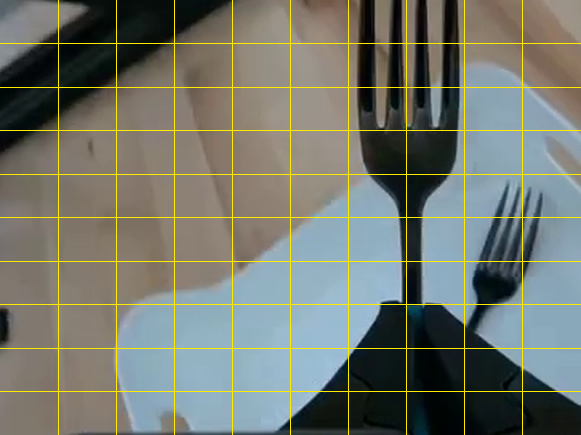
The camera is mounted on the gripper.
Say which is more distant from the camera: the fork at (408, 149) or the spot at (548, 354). The spot at (548, 354) is the farther one.
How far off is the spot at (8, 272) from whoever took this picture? 41.2 centimeters or so.
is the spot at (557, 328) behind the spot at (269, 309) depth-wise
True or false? False.
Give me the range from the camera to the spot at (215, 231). 33.5 centimeters, roughly.
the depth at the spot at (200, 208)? About 34.9 centimeters from the camera.
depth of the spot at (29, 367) About 36.3 centimeters from the camera.
